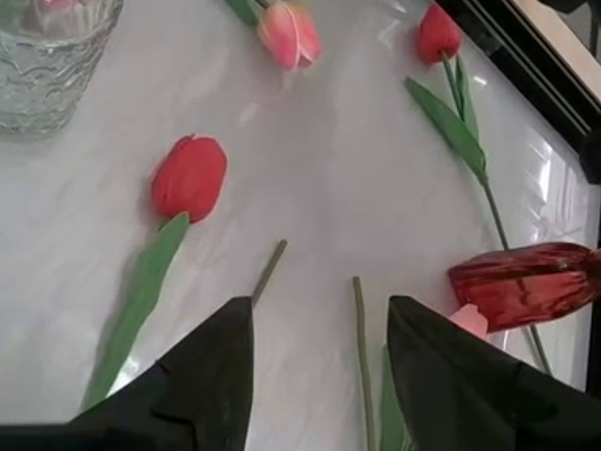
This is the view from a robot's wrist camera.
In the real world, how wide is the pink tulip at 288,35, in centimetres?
3.2
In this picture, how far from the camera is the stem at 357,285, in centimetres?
32.1
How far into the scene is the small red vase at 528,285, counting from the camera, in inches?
13.3
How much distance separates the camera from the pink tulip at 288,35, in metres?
0.305
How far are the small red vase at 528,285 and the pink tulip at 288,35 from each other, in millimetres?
226
